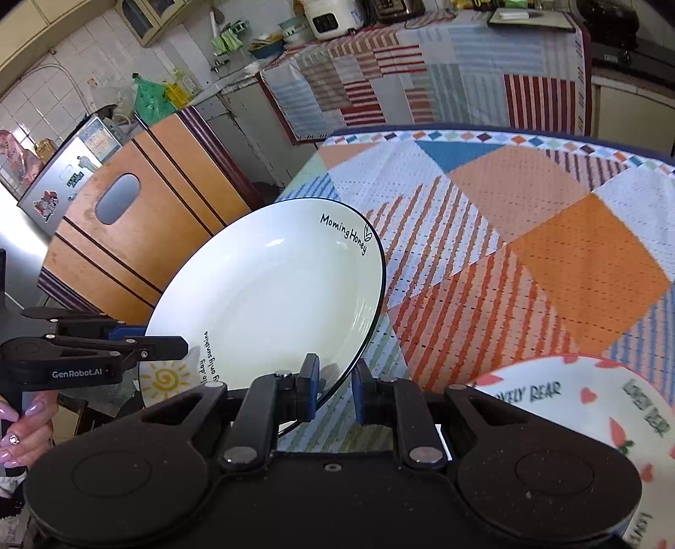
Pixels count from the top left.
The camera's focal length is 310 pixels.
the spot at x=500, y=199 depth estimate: 26.7 centimetres.
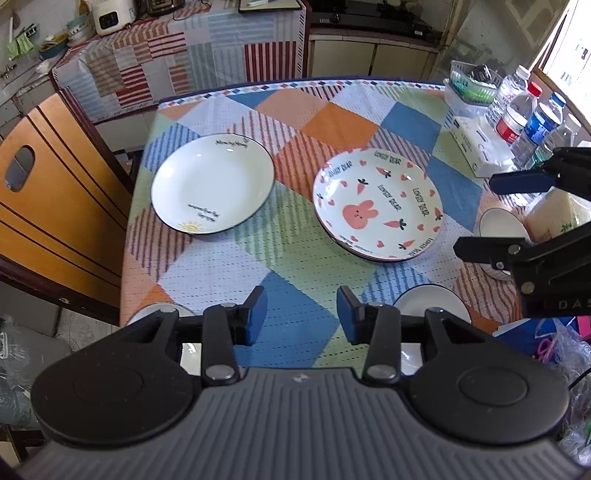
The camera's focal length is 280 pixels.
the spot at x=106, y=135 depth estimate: 124.1 centimetres.
